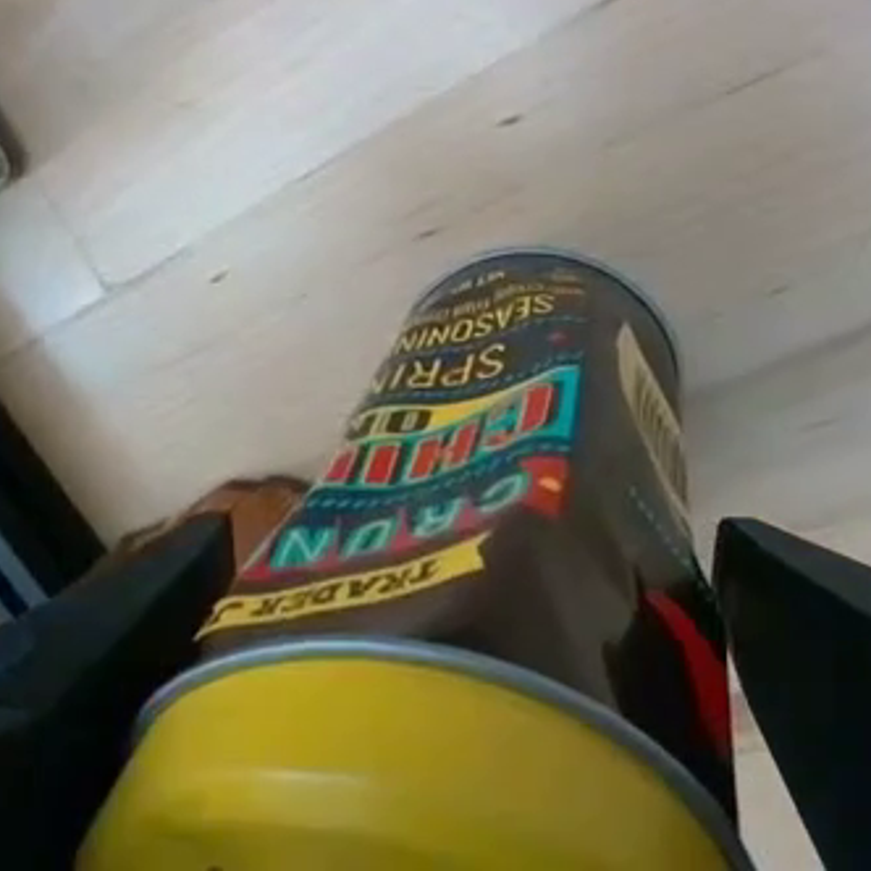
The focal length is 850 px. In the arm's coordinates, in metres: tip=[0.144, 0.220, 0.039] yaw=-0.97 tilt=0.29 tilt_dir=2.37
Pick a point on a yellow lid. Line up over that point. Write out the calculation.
Yellow lid: pixel (410, 767)
Spot straight below the gripper: (511, 413)
Gap right in the picture ≈ 0.007 m, ignoring height (the point only appears left of the landing spot because of the viewpoint)
Gap up in the picture ≈ 0.018 m, ignoring height (the point only appears below the landing spot because of the viewpoint)
Picture right, in the arm's axes = (cos(yaw), sin(yaw)) = (cos(-0.97), sin(-0.97)) = (0.565, -0.825)
Picture up, in the arm's axes = (-sin(yaw), cos(yaw)) = (0.825, 0.565)
Move = gap right · picture right + gap up · picture up = 0.007 · (0.565, -0.825) + 0.018 · (0.825, 0.565) = (0.019, 0.004) m
New position = tip + move = (0.144, 0.220) + (0.019, 0.004) = (0.163, 0.224) m
Length of the move = √(0.019² + 0.004²) = 0.019 m
Lined up before the move (within 0.02 m)? 0.019 < 0.02, so yes
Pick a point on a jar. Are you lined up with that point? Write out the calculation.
Jar: pixel (468, 557)
Spot straight below the gripper: (511, 413)
Gap right in the picture ≈ 0.007 m, ignoring height (the point only appears left of the landing spot because of the viewpoint)
Gap up in the picture ≈ 0.022 m, ignoring height (the point only appears below the landing spot because of the viewpoint)
Picture right, in the arm's axes = (cos(yaw), sin(yaw)) = (cos(-0.97), sin(-0.97)) = (0.565, -0.825)
Picture up, in the arm's axes = (-sin(yaw), cos(yaw)) = (0.825, 0.565)
Move = gap right · picture right + gap up · picture up = 0.007 · (0.565, -0.825) + 0.022 · (0.825, 0.565) = (0.022, 0.007) m
New position = tip + move = (0.144, 0.220) + (0.022, 0.007) = (0.166, 0.227) m
Length of the move = √(0.022² + 0.007²) = 0.023 m
Lined up (within 0.02 m)? 0.023 ≥ 0.02, so no
